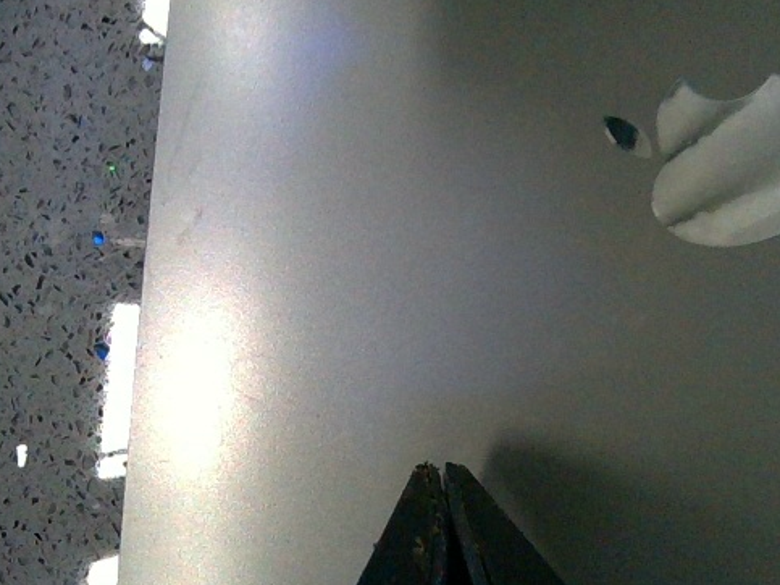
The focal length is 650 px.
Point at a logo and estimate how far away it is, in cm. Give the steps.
Pixel: (740, 164)
Edges: (741, 99), (741, 244)
Span in the image = 244 - 99 = 145 px
Actual span ~ 2.5 cm
Depth = focal length * actual span / span in the image = 650 * 2.5 / 145 = 11.2 cm
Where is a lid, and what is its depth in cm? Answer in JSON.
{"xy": [339, 267], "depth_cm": 11.5}
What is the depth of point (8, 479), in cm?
15.0
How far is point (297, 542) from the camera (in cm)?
11.6
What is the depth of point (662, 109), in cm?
10.9
